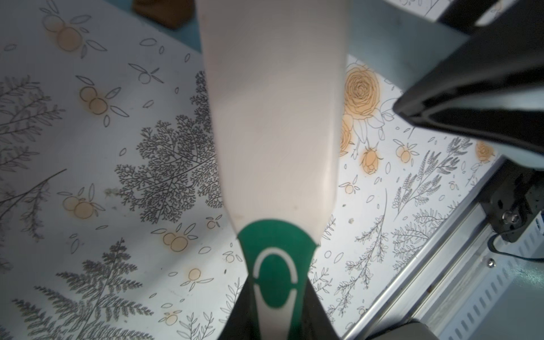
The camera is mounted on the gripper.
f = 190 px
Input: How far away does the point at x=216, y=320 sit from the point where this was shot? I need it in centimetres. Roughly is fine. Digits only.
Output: 15
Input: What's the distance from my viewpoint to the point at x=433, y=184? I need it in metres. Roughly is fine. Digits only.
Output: 0.19
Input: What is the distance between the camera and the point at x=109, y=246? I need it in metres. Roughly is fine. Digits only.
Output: 0.12
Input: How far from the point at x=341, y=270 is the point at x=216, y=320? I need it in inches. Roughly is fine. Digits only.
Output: 4
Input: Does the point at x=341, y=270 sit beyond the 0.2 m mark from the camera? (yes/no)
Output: no
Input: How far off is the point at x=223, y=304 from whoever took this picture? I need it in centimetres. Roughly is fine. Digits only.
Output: 15
